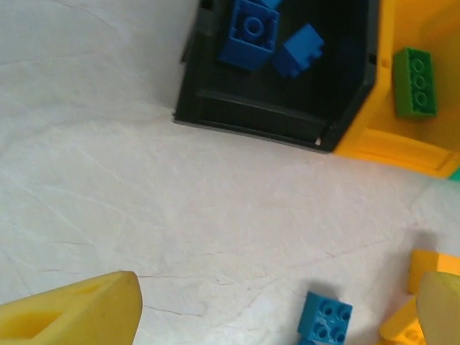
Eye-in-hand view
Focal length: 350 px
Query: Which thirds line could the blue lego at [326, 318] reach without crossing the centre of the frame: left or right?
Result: right
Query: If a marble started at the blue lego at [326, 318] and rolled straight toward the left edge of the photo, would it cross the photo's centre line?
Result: yes
